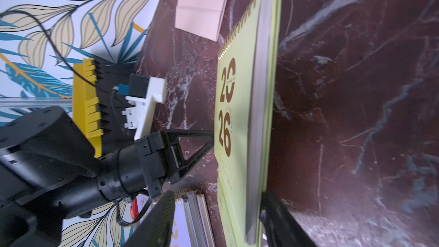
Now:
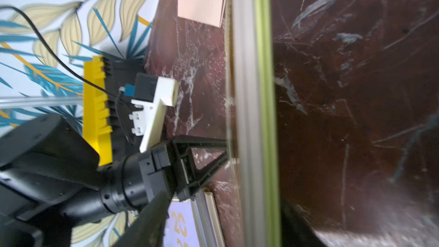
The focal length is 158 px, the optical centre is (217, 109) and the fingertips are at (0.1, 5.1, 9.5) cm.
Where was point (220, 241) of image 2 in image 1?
[210, 241]
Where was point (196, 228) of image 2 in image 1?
[188, 229]
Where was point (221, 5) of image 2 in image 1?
[218, 22]
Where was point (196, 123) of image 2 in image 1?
[190, 128]
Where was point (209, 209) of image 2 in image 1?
[201, 211]
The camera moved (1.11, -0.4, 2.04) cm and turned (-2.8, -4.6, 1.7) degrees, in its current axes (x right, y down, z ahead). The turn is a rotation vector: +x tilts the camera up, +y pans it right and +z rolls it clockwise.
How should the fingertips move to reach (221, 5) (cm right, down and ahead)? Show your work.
Same point in image 1: (218, 22)
Lens distortion: small
With the camera's turn undone = (218, 22) rotated by (2.8, 4.6, -1.7) degrees = (228, 11)
Shift in x = 228 - 221 = 7 px, too small to triangulate
Depth ~ 21.4 cm
Right of the camera ~ 0.6 cm
Down from the camera ~ -13.1 cm
From the fingertips = (right, down, depth) - fingertips = (0.6, -13.1, 21.4) - (0.1, 5.1, 9.5) = (0.5, -18.2, 11.9) cm
Would the fingertips close on that exact spot? no
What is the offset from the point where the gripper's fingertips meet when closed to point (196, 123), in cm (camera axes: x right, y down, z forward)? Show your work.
Same point in image 1: (190, 128)
Lens distortion: small
With the camera's turn undone = (190, 128) rotated by (2.8, 4.6, -1.7) degrees = (203, 121)
Shift in x = 203 - 196 = 7 px, too small to triangulate
Depth ~ 30.1 cm
Right of the camera = (x - centre x) * depth / focal length = (196 - 217) * 30.1 / 158 = -4.0 cm
Down from the camera = (y - centre y) * depth / focal length = (123 - 109) * 30.1 / 158 = 2.7 cm
From the fingertips = (right, down, depth) - fingertips = (-4.0, 2.7, 30.1) - (0.1, 5.1, 9.5) = (-4.1, -2.4, 20.6) cm
Would the fingertips close on that exact spot? no
